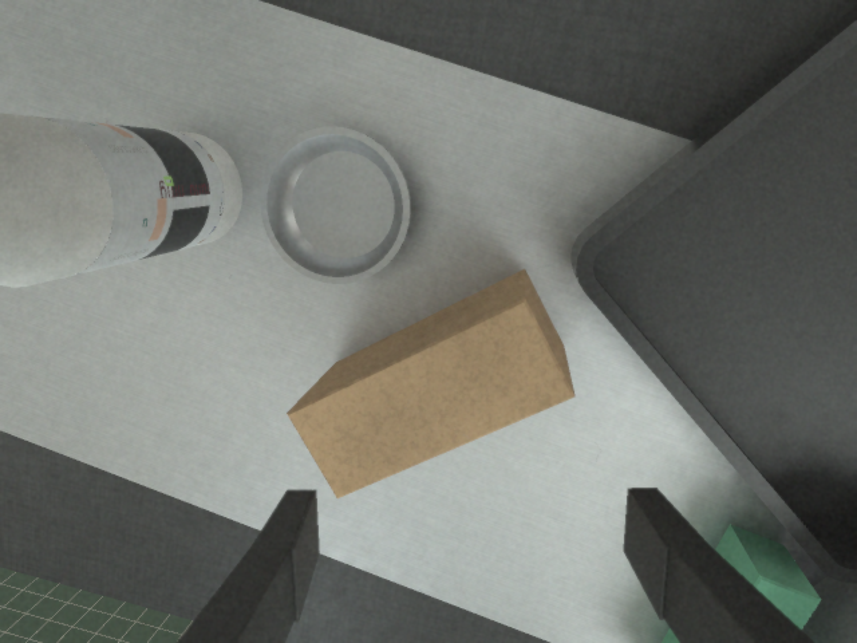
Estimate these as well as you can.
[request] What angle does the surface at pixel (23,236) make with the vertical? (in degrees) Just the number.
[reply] 18
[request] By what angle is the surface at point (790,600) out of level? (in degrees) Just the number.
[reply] 0
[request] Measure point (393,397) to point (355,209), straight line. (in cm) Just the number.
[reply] 7.9
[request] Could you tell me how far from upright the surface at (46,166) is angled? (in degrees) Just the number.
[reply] 18
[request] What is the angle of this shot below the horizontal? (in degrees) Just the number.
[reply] 73
